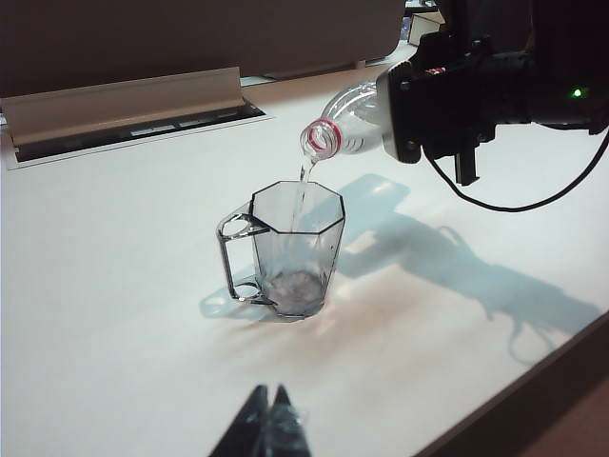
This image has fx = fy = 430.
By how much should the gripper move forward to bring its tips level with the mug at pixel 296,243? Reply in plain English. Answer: In the gripper's forward direction, the gap from the tips to the mug at pixel 296,243 measures 223 millimetres.
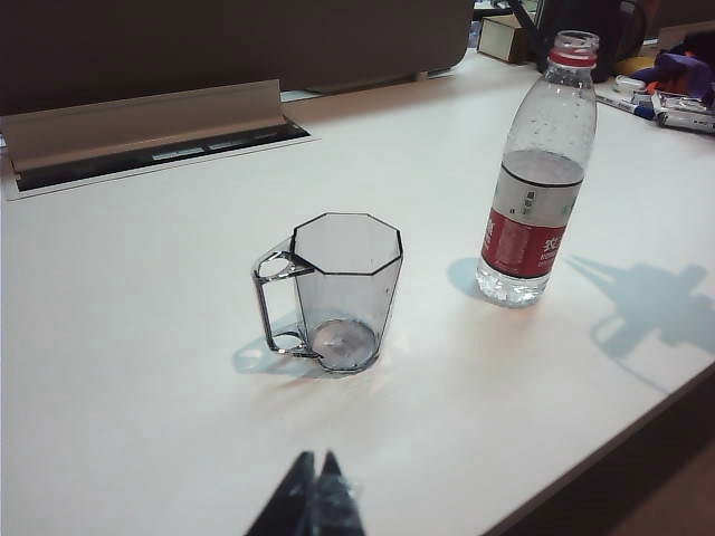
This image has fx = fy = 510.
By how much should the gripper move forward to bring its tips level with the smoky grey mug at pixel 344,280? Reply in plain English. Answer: In the gripper's forward direction, the gap from the tips to the smoky grey mug at pixel 344,280 measures 222 millimetres.
